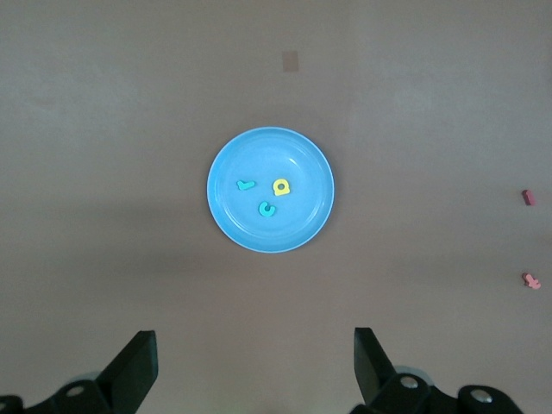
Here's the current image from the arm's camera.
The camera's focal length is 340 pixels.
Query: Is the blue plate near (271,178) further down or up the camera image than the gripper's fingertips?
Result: up
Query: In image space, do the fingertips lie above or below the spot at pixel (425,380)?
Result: above
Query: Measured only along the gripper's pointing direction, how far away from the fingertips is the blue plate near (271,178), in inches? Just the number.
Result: 14.9
